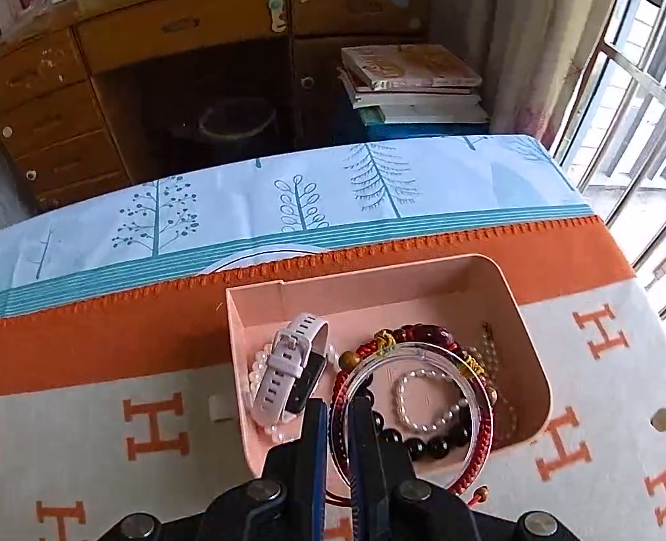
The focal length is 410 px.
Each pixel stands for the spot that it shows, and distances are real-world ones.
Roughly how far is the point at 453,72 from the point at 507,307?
65.2 centimetres

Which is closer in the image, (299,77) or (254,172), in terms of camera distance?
(254,172)

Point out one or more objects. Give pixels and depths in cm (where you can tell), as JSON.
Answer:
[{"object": "white watch", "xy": [291, 370], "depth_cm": 20.8}, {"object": "pink tray", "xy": [518, 324], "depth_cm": 23.6}, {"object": "red cord bracelet", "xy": [412, 410]}, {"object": "orange-and-cream blanket", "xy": [87, 456], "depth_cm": 21.8}]

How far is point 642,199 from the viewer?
1288mm

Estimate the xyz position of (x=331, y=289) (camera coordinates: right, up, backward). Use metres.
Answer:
(-0.001, -0.012, -0.259)

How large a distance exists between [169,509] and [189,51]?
94.6 cm

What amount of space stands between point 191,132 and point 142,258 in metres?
0.949

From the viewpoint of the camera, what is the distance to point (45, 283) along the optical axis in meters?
0.301

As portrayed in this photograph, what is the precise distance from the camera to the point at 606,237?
0.337 metres

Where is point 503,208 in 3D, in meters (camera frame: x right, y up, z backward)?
(0.160, 0.061, -0.354)

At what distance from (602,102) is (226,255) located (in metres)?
0.933

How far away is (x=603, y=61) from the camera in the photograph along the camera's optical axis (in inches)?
25.20

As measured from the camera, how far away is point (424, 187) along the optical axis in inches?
14.41

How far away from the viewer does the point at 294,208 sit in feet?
1.139

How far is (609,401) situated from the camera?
24.3 cm

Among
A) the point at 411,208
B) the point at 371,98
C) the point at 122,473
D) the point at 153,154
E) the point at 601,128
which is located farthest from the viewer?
the point at 153,154

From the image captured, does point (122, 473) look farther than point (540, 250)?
No

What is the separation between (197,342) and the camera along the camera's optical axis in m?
0.271
